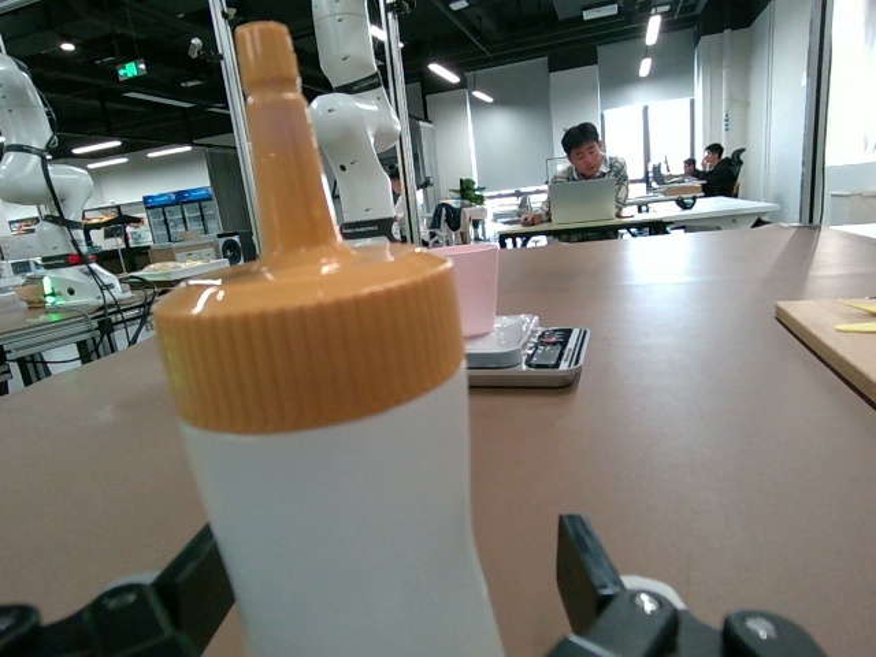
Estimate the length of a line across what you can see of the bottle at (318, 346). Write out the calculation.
Physical span ≈ 5.0 cm
Edges: (164, 367), (460, 328)
Apparent span = √((460 - 164)² + (367 - 328)²) = 299 px
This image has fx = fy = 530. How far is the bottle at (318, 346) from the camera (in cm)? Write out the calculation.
Depth = focal length × physical span / apparent span = 530 × 5.0 / 299 = 8.9 cm
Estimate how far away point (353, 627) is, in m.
0.091
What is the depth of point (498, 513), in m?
0.286
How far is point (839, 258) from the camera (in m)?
0.932
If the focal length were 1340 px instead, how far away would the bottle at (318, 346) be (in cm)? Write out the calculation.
Depth = focal length × physical span / apparent span = 1340 × 5.0 / 299 = 22.4 cm
